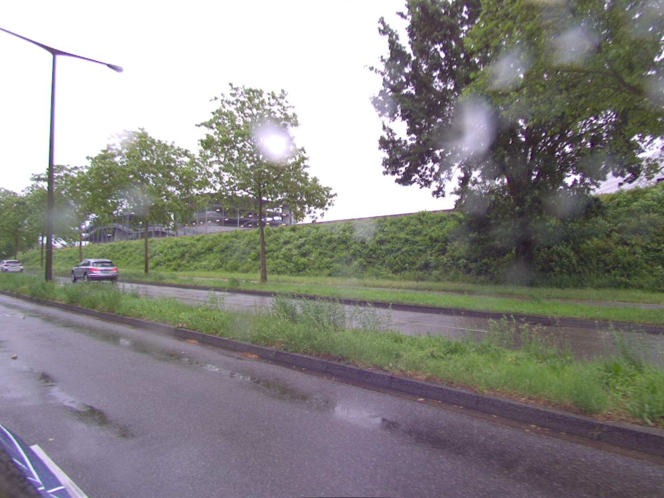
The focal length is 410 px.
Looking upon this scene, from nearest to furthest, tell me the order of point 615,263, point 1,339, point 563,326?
point 1,339 < point 563,326 < point 615,263

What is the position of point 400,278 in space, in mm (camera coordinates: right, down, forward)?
(4825, 2028, 28763)

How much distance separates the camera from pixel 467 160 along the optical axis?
61.9ft

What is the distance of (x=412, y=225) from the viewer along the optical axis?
117ft

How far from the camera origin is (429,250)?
31.1 metres

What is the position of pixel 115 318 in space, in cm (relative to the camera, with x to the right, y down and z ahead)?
(-507, 159, 997)

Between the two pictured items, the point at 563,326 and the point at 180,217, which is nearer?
the point at 563,326

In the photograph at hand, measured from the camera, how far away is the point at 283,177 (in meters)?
22.2

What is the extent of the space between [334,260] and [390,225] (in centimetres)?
640

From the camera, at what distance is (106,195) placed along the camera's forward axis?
3092 centimetres

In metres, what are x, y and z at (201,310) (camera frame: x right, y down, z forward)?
(-3.18, 1.46, 10.26)

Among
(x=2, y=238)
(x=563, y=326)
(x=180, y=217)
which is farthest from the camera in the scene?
(x=2, y=238)

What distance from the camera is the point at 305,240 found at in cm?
4152

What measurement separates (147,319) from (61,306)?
18.9 feet

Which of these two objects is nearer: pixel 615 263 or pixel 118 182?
pixel 615 263

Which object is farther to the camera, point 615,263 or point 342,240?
point 342,240

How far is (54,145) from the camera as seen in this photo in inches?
698

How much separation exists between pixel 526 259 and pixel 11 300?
23467 millimetres

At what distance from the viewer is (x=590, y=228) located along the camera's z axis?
21607mm

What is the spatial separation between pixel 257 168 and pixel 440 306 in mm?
12077

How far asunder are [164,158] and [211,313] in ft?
84.8

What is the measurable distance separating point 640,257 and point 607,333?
13.8m

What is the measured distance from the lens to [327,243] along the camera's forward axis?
39.5 m
